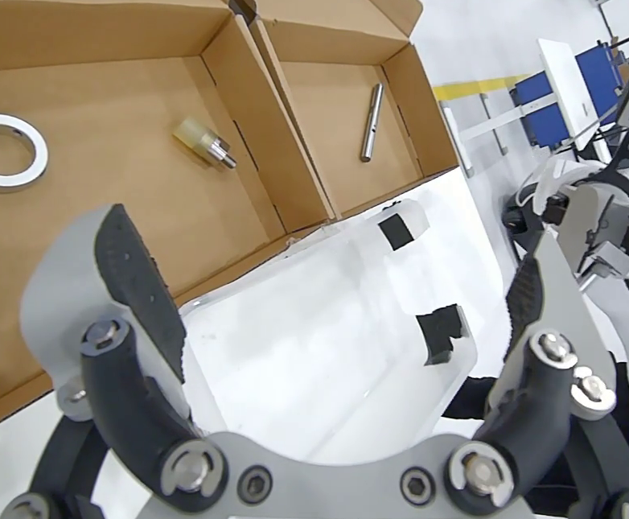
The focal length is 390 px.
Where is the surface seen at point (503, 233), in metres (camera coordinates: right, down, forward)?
(1.156, -0.153, 2.294)

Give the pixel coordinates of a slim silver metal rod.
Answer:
(372,124)

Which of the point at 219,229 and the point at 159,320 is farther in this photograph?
the point at 219,229

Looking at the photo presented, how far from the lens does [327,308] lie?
42.4cm

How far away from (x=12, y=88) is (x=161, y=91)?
4.40 inches

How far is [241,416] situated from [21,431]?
0.505 feet

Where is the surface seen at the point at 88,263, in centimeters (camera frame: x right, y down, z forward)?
(-4.7, 0.1, 8.2)

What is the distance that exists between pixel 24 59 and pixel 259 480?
1.089ft

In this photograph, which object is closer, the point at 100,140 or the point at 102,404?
the point at 102,404

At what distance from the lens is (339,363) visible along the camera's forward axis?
42.3cm

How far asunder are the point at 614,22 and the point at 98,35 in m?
6.353

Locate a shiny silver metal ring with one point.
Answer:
(2,154)

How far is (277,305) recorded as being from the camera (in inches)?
15.00

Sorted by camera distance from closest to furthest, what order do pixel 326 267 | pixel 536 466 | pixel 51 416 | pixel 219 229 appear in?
pixel 536 466 → pixel 51 416 → pixel 219 229 → pixel 326 267

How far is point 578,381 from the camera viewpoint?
0.078 meters

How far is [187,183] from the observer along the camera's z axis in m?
0.340

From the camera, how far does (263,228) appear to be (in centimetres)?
38.4

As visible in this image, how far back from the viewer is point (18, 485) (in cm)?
23.3

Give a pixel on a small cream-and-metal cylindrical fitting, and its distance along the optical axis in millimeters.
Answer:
(202,144), 338 millimeters

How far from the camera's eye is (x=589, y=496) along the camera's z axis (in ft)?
0.236
